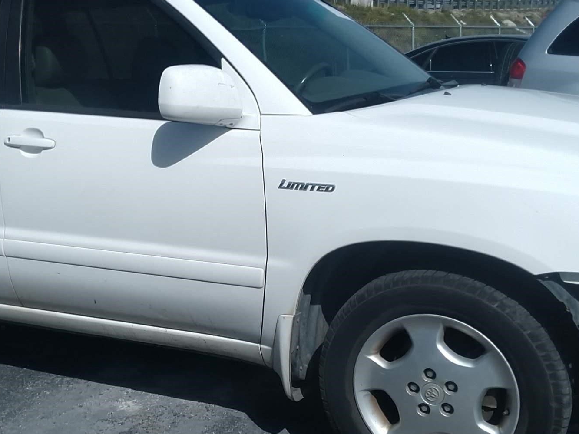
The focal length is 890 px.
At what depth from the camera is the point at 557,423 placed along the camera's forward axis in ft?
9.51

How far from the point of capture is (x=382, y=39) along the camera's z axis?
444 cm

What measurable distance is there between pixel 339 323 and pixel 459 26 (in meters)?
18.3

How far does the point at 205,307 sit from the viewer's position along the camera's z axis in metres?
3.42

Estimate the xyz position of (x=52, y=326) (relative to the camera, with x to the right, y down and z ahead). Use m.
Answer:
(-1.04, 0.48, 3.87)

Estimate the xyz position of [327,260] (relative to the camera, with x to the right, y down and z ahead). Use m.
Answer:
(0.14, 0.16, 3.19)

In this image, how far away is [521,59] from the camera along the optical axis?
7827 millimetres

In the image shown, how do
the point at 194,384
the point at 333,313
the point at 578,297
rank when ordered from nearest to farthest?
1. the point at 578,297
2. the point at 333,313
3. the point at 194,384

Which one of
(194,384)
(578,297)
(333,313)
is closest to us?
(578,297)

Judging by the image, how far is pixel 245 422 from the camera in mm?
3810

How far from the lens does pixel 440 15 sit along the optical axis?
128ft

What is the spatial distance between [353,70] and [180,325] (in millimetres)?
1299

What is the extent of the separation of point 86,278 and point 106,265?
131 mm

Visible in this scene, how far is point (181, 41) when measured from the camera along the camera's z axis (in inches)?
138

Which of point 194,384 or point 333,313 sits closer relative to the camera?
point 333,313

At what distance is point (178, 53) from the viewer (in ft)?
11.5

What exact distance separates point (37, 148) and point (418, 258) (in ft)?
5.31

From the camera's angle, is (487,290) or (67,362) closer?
(487,290)

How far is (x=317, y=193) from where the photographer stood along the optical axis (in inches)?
123

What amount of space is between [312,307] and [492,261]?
71 centimetres

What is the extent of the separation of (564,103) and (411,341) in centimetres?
128

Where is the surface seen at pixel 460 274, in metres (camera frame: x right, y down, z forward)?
(0.56, 0.19, 2.99)

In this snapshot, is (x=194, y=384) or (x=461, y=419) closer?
(x=461, y=419)
